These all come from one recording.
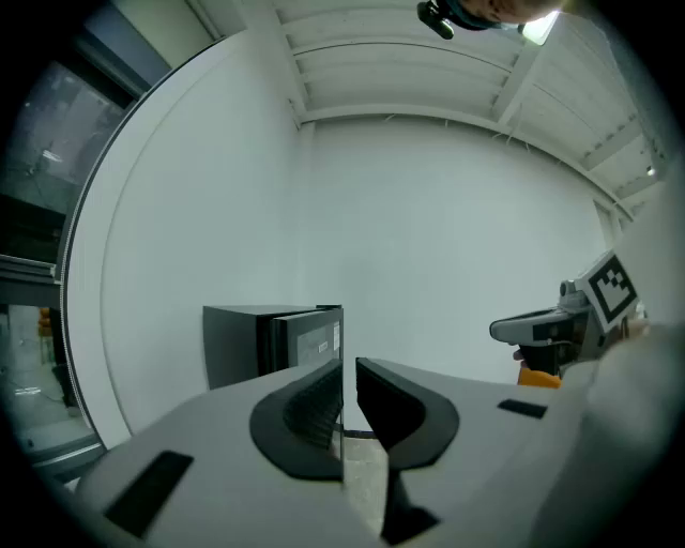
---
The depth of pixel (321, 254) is 108.7cm.
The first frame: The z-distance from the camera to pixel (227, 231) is 61.3cm.
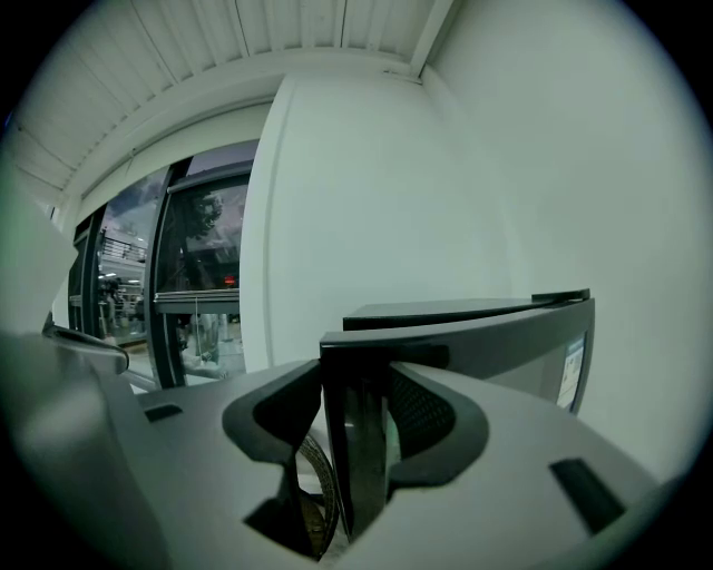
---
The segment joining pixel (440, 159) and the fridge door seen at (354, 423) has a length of 99.4cm.
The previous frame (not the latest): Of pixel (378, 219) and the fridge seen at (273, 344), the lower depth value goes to the fridge seen at (273, 344).
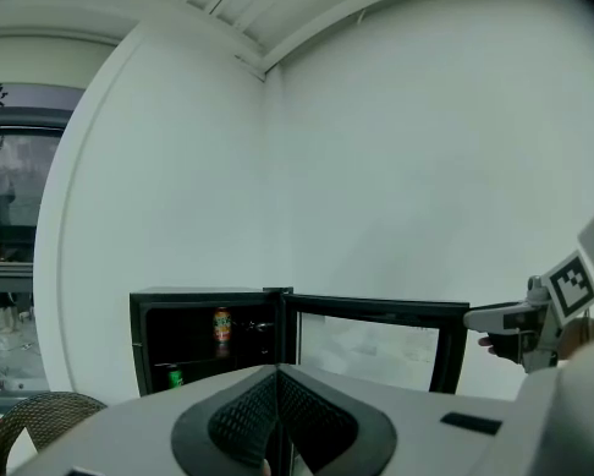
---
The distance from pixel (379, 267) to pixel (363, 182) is 35.5cm.
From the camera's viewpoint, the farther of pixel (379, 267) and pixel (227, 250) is pixel (227, 250).
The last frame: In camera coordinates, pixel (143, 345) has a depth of 25.8cm.
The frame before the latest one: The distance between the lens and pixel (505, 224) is 54.4cm.
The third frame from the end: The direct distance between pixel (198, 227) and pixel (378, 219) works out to 99.3cm.
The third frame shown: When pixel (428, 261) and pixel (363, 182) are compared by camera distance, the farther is pixel (363, 182).
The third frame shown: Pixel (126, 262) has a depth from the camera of 50.6cm.
